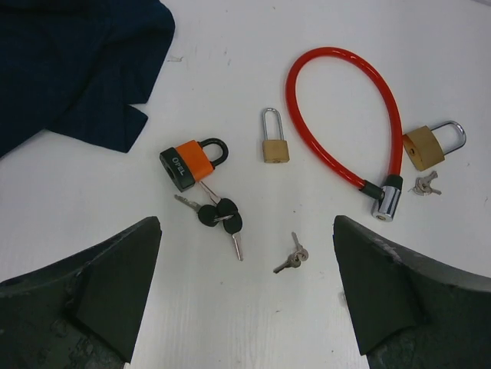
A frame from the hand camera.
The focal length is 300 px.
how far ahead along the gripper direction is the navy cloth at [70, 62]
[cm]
Roughly 20.8cm.

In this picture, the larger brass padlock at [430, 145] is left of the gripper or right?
Hmm, right.

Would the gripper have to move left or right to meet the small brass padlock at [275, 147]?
I'd say right.

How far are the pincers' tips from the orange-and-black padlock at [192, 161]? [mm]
Distance is 181mm.

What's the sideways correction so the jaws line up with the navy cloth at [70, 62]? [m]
About 0.179m left.

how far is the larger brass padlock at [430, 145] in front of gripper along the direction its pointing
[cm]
Around 22.3cm to go.

